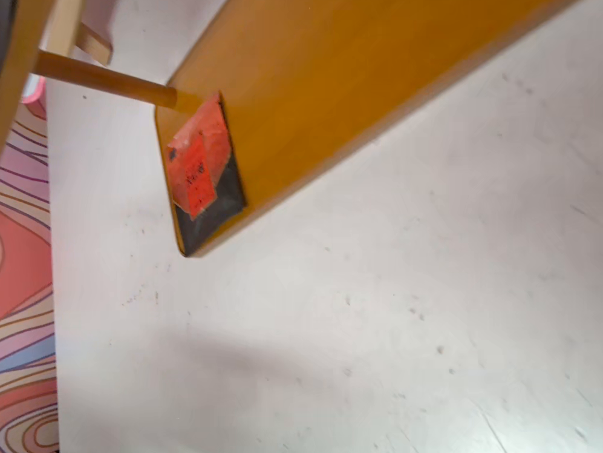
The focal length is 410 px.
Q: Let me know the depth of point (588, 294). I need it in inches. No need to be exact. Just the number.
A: 6
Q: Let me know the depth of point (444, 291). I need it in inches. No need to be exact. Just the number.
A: 7
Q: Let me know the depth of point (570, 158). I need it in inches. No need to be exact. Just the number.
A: 6
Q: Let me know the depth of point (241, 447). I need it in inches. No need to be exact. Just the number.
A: 11
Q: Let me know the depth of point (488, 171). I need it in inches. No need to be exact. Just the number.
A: 7
